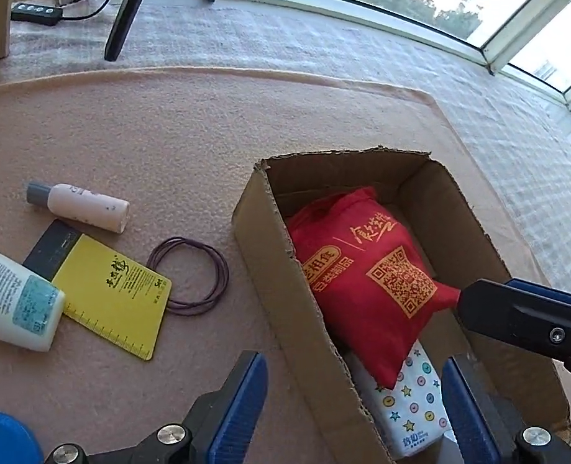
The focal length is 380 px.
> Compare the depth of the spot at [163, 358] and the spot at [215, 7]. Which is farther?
The spot at [215, 7].
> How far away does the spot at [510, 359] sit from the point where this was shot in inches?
10.0 inches.
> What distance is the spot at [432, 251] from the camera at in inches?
12.2 inches.
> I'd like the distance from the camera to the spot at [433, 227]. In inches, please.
12.1 inches.
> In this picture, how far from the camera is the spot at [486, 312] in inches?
4.6 inches.
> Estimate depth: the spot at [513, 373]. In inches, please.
9.9 inches.
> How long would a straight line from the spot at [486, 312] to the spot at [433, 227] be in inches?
8.0 inches.
